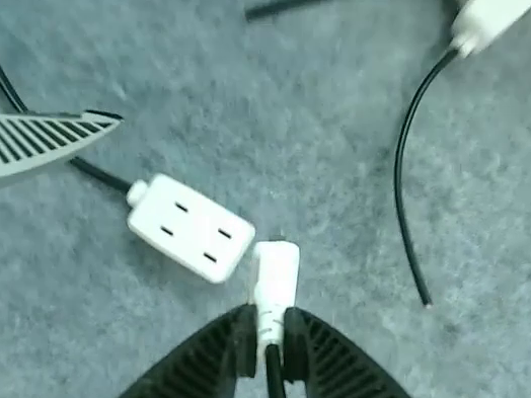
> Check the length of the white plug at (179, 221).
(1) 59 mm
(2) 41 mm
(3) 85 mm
1
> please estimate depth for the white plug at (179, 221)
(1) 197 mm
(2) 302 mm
1
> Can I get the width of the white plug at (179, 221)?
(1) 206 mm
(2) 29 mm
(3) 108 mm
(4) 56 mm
2
